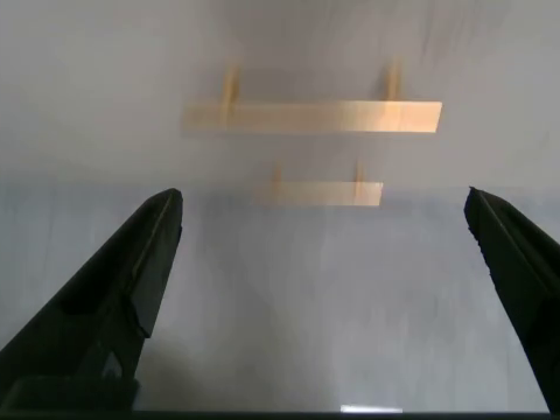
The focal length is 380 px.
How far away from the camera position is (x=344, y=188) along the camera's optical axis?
49.8cm

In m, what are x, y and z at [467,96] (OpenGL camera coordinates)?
(0.129, 0.079, -0.256)

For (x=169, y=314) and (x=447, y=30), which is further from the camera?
(x=169, y=314)

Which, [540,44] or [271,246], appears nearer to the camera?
[540,44]

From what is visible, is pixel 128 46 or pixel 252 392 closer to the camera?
pixel 128 46

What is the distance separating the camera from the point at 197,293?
2.068 ft

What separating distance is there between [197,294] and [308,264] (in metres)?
0.187

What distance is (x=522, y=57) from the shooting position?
0.688 ft

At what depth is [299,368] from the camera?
0.604m

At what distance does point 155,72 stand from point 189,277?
444mm

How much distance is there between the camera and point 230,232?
0.642 m

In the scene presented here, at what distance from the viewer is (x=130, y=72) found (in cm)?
24.7

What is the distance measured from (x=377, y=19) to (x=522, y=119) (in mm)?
184

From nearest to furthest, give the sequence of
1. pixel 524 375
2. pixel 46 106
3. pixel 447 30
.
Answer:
1. pixel 447 30
2. pixel 46 106
3. pixel 524 375

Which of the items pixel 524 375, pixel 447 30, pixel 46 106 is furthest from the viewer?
pixel 524 375

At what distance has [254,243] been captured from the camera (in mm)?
636

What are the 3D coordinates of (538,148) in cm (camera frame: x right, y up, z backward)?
(25.3, 6.0, -35.9)

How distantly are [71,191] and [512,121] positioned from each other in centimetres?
68.5

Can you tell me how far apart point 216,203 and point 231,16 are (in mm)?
482

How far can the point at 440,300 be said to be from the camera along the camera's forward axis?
59.7 centimetres

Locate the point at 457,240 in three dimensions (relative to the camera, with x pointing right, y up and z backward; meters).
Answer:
(0.290, -0.050, -0.606)

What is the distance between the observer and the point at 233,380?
614mm

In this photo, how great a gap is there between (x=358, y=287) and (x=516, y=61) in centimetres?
44.9
